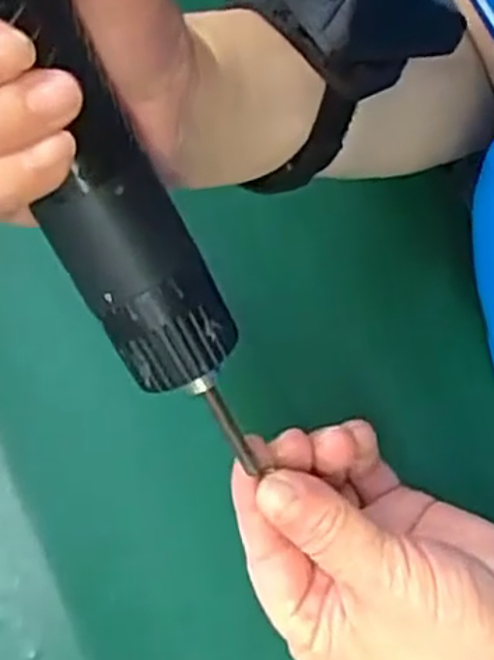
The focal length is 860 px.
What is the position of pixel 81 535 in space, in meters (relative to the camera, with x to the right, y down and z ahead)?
(-0.066, 0.082, 0.362)

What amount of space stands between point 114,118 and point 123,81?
0.74 inches

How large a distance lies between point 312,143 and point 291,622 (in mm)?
161

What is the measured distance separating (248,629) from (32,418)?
0.399 feet

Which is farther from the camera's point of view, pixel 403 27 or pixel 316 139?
pixel 316 139

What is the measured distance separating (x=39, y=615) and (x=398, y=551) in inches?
6.22

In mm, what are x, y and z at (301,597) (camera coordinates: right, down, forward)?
(18, 83, 284)

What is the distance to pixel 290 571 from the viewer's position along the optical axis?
284 millimetres

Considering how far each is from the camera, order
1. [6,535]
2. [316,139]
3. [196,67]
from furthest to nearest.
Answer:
[6,535], [316,139], [196,67]

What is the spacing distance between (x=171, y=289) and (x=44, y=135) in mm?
55

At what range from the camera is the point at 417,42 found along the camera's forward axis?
0.290m

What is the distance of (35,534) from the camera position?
0.365m

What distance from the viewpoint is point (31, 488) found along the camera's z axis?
369 mm

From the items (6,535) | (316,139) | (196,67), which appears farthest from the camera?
(6,535)

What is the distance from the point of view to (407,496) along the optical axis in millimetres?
315

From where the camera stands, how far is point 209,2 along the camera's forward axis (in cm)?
49.7

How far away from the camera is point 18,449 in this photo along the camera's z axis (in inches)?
14.64

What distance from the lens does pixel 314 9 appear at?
264 mm

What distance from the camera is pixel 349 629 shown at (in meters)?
0.276

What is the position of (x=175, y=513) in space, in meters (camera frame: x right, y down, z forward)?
(-0.028, 0.071, 0.353)

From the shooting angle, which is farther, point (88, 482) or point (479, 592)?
point (88, 482)

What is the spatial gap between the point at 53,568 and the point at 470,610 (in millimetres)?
175

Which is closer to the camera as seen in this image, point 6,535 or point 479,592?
point 479,592
